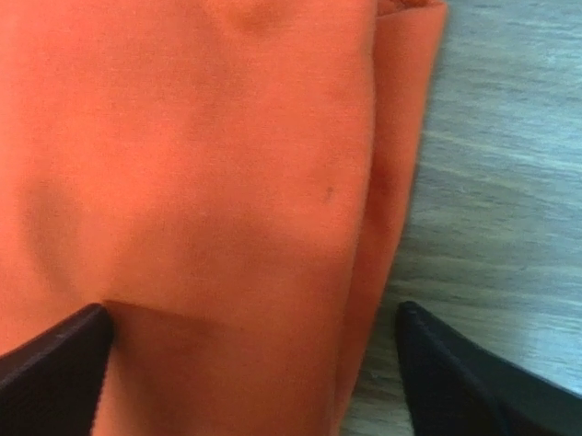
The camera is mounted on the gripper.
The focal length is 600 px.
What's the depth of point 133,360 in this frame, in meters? In camera coordinates, point 133,360 has a depth of 0.156 meters.
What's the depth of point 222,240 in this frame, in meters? In camera coordinates, point 222,240 has a depth of 0.144 meters.
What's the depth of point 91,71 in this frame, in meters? In camera coordinates, point 91,71 has a depth of 0.148 meters.
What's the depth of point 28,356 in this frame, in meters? In camera coordinates, point 28,356 has a depth of 0.106 meters.
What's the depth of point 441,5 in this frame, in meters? In camera coordinates, point 441,5 has a depth of 0.133 meters.
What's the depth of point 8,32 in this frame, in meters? In camera coordinates, point 8,32 has a depth of 0.150 meters.
